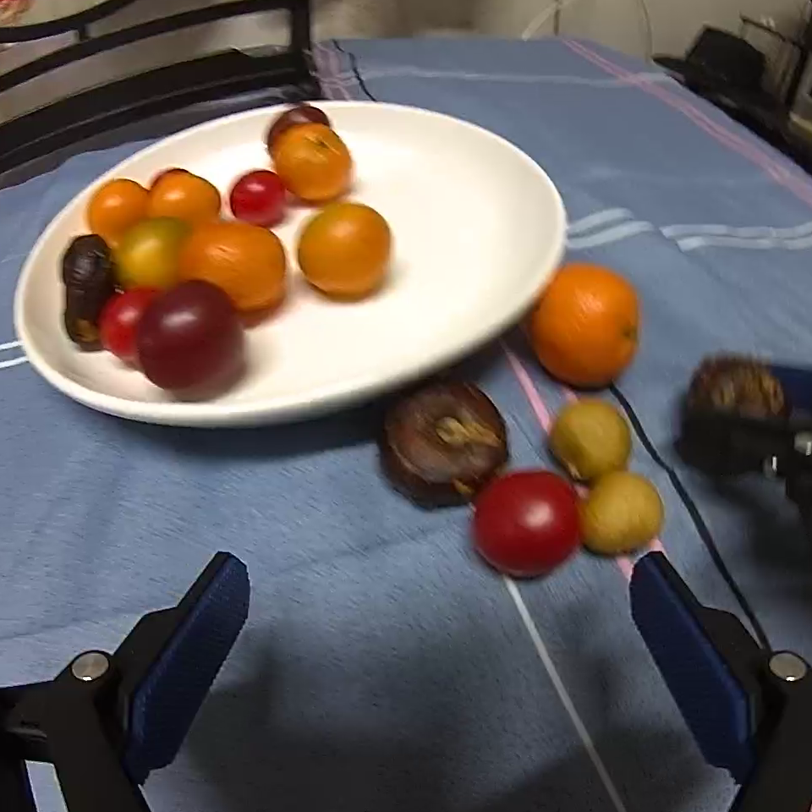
Is the red tomato at 525,522 small enough across to fit a 2 cm opening? Answer yes or no. No.
Please identify which of the red tomato at 525,522 and the white plate at 480,260 is nearest the camera. red tomato
I'm wondering how far the white plate at 480,260 is from the red tomato at 525,522. [centimeters] Leave out the unit. 13.3
